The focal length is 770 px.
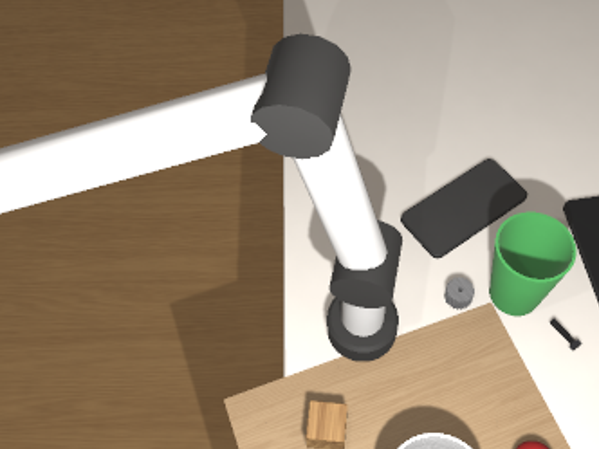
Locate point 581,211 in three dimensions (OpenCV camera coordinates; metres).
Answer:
(0.327, -0.015, 0.892)

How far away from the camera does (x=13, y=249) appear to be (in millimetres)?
1949

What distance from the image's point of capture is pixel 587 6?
1068mm

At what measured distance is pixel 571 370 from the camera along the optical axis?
2.647 ft

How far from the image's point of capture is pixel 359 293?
2.259ft

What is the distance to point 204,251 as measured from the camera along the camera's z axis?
1.92 meters

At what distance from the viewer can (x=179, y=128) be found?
1.659 feet

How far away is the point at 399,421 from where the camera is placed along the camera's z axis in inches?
31.03

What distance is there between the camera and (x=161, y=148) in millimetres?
510

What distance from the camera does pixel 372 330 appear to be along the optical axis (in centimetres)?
78.9
